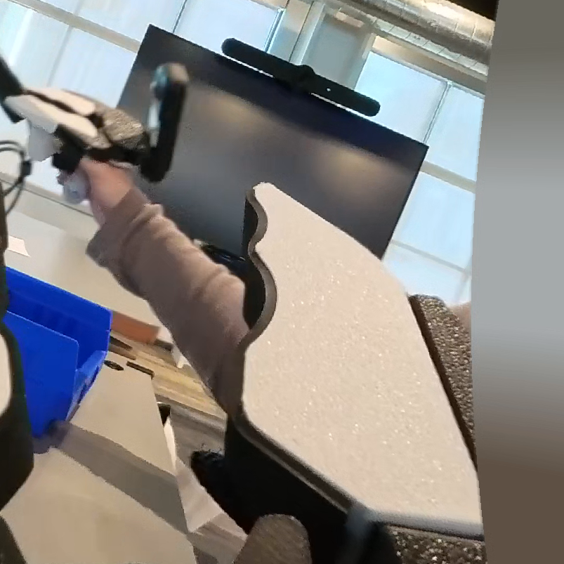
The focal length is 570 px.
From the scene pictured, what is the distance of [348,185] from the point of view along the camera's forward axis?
10.677 feet

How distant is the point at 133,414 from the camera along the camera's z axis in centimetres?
68.6

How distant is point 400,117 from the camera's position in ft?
15.676

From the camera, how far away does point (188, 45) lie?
284.5cm

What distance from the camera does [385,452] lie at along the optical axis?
0.074 meters

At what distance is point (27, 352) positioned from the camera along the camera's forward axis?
48.0 cm
